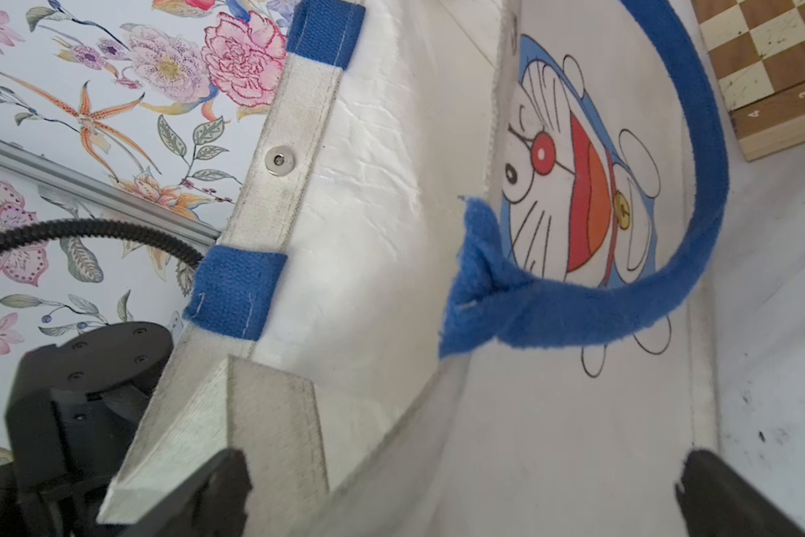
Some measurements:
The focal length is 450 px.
For alignment with the blue strap at 696,120, is a rightward move of the end effector required? Return a boolean.
Answer:
True
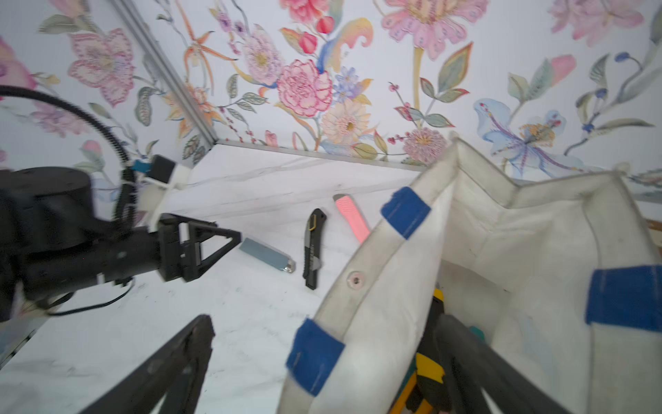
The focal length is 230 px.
For alignment with the pouch at 519,229, is a rightward move of the end effector required? Return a boolean.
Answer:
True
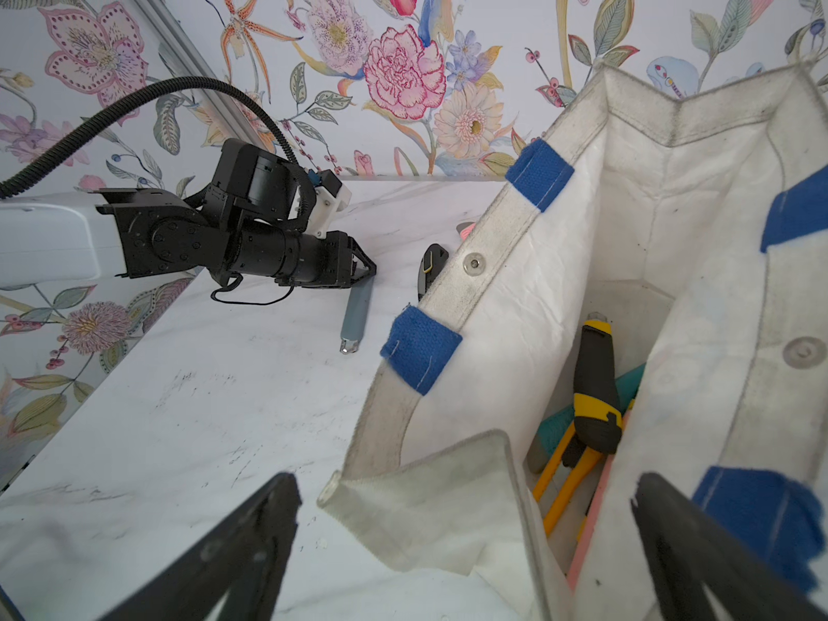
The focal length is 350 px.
For alignment with the pouch at 516,300, is a rightward move of the end effector required? Return a boolean.
Answer:
True
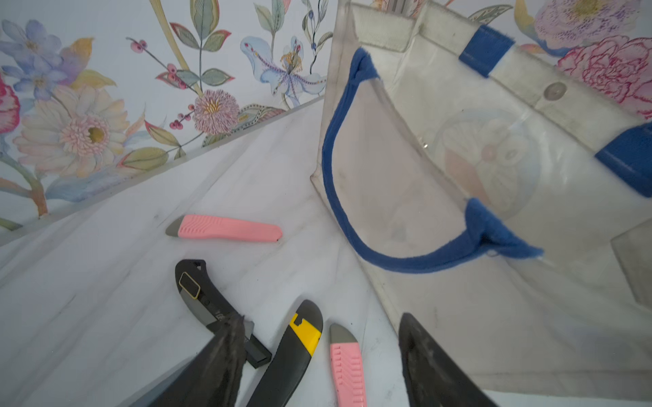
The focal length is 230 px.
For alignment with the black knife at 204,299, is a rightward move of the end effector required? Return a boolean.
Answer:
False
